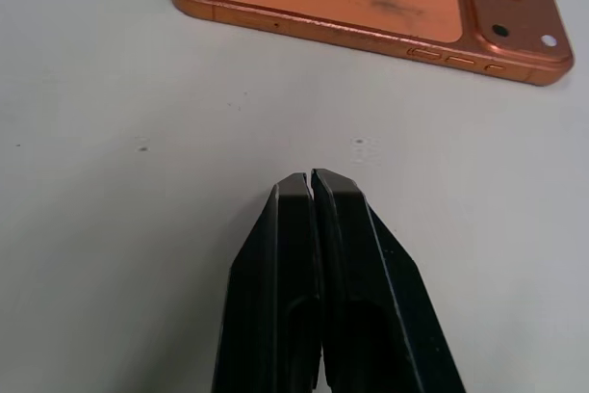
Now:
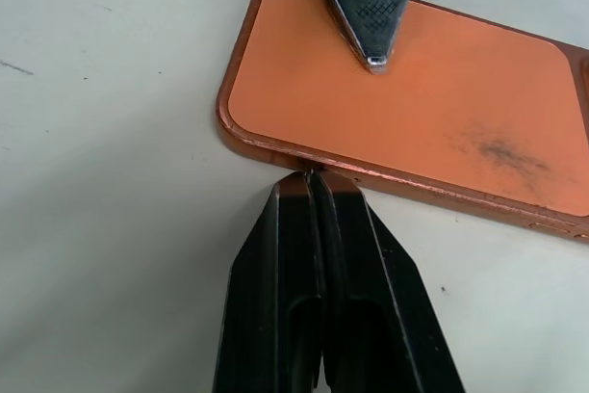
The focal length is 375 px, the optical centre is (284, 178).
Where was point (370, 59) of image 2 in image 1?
moved
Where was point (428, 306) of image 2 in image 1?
on the gripper
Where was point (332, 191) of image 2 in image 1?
on the gripper
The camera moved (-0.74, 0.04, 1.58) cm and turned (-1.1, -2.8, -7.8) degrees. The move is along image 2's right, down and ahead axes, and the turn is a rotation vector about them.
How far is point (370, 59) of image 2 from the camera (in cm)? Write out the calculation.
Same point in image 1: it moved, so can't triangulate
Estimated depth ≈ 10.9 cm
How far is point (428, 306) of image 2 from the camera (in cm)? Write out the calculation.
Same point in image 1: it moves with the camera, so can't triangulate
Estimated depth ≈ 5.8 cm
